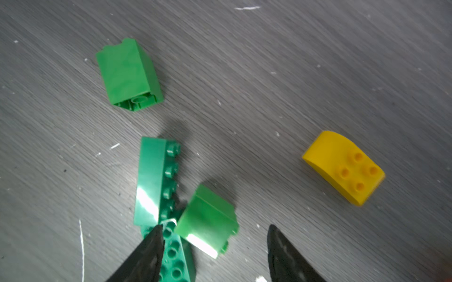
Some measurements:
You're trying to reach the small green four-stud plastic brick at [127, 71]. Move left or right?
left
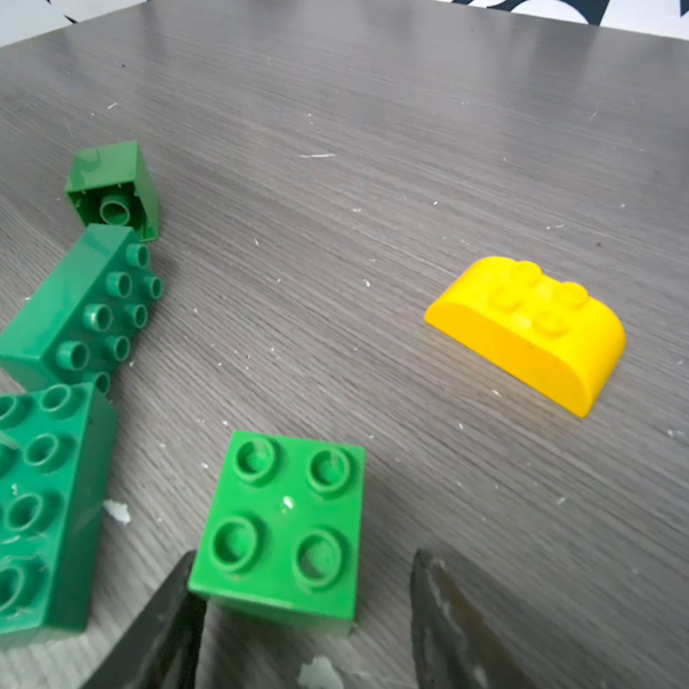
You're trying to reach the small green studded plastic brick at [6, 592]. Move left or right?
left
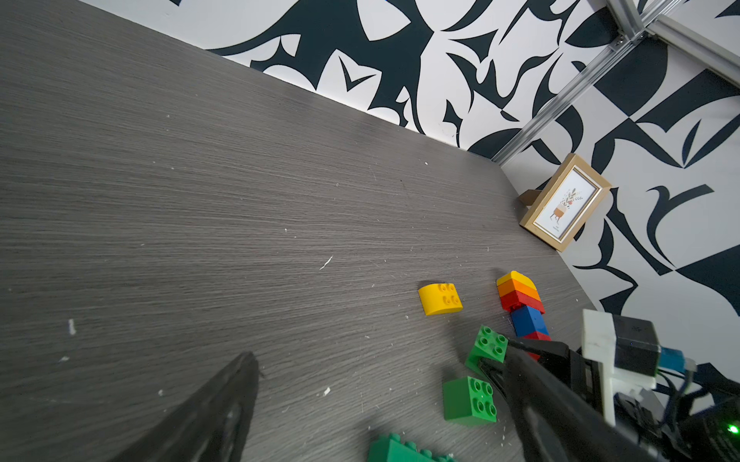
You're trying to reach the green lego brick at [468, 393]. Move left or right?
right
